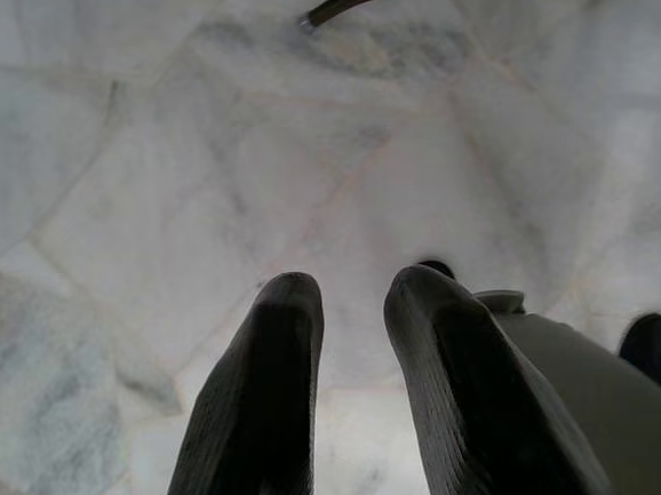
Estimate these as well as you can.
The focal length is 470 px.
How much distance separates the camera from the point at (405, 46)? 65.7 centimeters.
What's the distance to the point at (550, 186) from the camera position? 63.6 centimeters.
How far would I have to move to get from the point at (368, 159) to the point at (550, 186) in a straight line? 24.8 centimeters.
Give the depth of the point at (260, 217) relative to the camera. 67.7 centimeters.
What's the camera depth reading for the point at (534, 68)? 64.1 centimeters.
The point at (554, 206) — depth? 63.5 centimeters.
Can you tell how far the point at (88, 466) is from the camera? 72.1 centimeters.
